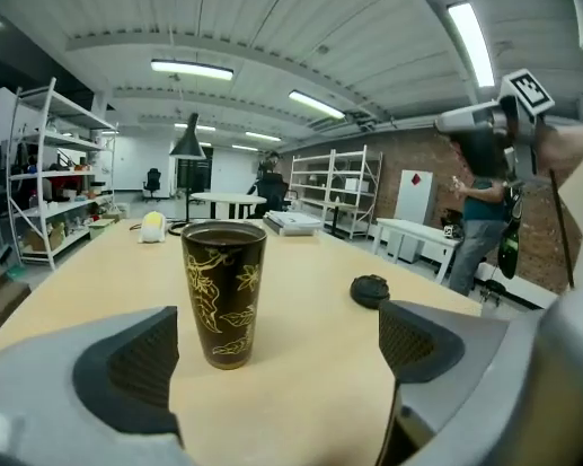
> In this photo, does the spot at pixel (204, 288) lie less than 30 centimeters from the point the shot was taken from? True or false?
True.
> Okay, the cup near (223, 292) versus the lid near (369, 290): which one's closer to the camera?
The cup is nearer the lens.
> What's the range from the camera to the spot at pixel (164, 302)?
It's roughly 25.2 centimeters from the lens.
